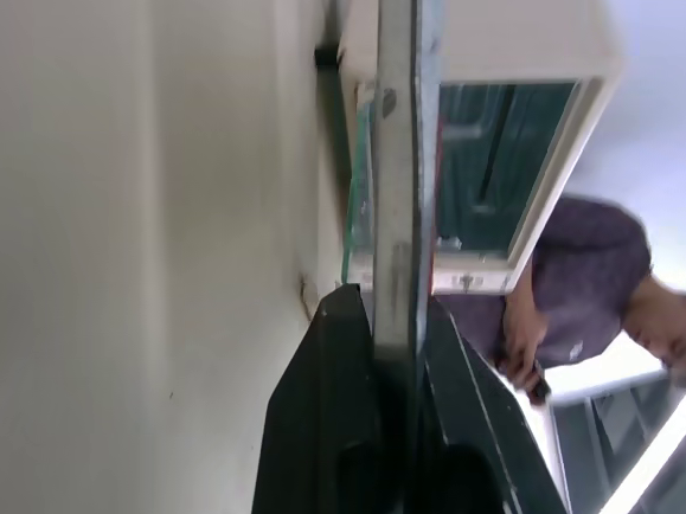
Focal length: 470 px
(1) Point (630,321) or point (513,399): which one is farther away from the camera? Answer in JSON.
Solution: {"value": "point (630,321)"}
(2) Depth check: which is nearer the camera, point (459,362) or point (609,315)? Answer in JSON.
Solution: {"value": "point (459,362)"}
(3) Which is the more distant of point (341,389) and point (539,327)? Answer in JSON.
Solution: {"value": "point (539,327)"}
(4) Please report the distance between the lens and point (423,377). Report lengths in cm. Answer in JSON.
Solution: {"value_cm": 6.3}
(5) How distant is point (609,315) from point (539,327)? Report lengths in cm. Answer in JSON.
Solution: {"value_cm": 15.7}
